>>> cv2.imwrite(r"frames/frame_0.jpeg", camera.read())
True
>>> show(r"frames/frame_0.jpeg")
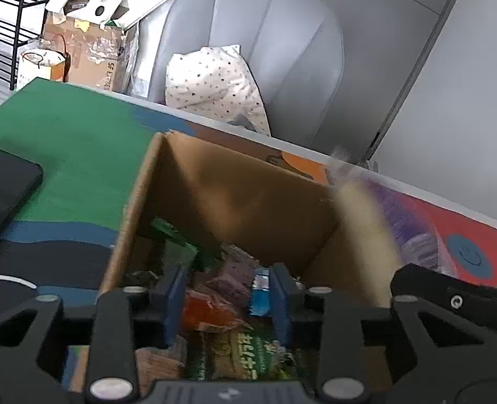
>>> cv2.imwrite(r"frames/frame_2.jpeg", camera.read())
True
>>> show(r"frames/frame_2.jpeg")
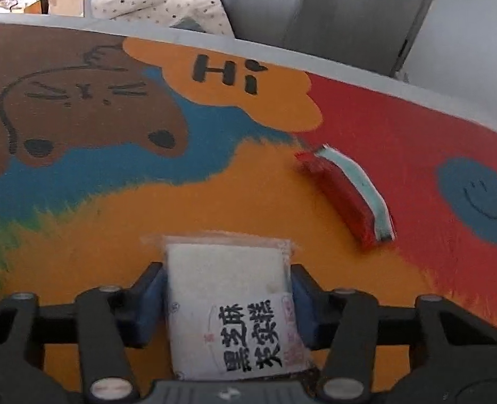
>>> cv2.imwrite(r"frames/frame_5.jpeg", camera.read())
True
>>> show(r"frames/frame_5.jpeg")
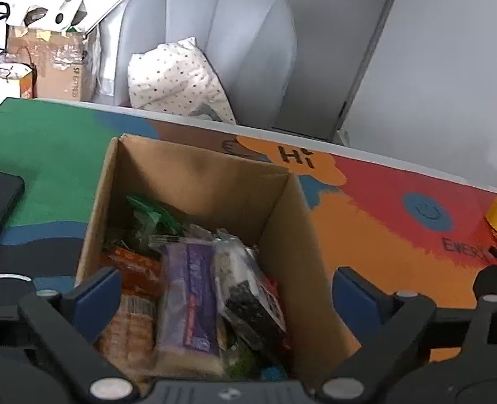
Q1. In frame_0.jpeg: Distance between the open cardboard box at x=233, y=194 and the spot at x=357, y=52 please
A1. 1.796 m

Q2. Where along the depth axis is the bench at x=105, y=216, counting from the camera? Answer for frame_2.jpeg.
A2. 0.181 m

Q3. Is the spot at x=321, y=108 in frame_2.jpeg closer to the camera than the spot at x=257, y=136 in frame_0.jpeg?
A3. yes

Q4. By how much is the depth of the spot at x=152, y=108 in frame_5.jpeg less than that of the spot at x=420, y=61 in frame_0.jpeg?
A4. 0.886 m

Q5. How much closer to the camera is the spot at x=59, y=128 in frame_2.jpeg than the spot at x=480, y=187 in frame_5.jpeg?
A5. 0.495 m

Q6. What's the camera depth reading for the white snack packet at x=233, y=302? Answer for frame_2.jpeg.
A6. 0.135 m

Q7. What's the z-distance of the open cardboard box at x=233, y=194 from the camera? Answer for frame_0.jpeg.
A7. 0.280 m

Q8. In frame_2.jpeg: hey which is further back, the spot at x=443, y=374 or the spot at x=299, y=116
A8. the spot at x=299, y=116

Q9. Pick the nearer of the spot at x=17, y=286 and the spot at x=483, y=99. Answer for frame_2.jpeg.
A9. the spot at x=17, y=286

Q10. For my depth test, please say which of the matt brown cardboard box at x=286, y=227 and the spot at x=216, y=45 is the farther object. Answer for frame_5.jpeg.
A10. the spot at x=216, y=45

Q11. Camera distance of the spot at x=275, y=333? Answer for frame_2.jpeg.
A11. 0.131 m

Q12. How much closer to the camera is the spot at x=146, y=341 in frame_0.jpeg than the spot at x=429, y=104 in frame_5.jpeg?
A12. 1.332 m

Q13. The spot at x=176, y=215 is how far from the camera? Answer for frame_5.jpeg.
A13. 0.346 m

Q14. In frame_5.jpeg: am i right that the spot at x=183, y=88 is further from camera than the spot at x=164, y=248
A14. yes

